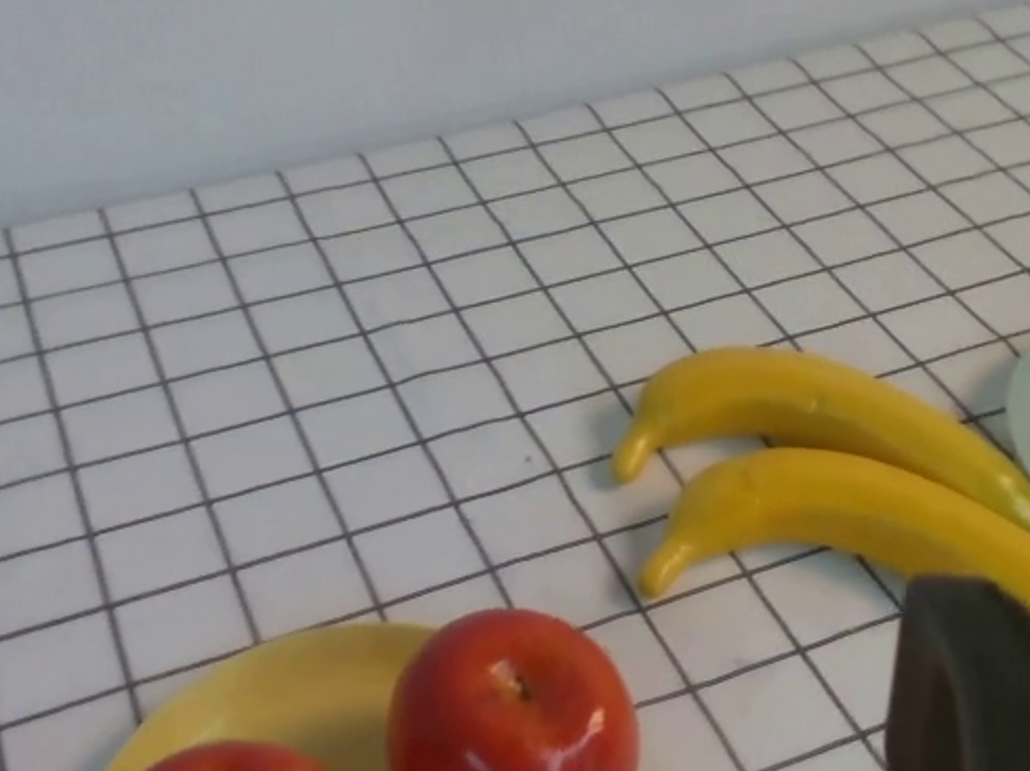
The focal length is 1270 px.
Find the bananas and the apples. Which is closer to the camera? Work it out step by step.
Bananas: pixel (852, 511), depth ≈ 50.2 cm
Apples: pixel (509, 730), depth ≈ 37.8 cm
Compare the depths: 37.8 < 50.2
Answer: apples
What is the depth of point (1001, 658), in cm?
9.4
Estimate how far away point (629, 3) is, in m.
0.753
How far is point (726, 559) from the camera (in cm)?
51.9
